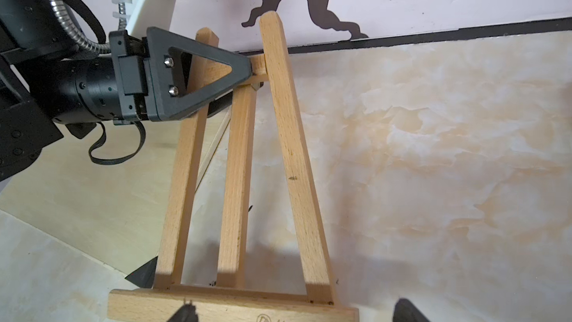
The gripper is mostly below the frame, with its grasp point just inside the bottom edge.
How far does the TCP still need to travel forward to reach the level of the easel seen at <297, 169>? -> 0.104 meters in the pointing direction.
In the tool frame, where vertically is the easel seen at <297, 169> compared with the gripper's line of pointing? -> That's 0.004 meters up, gripper frame.
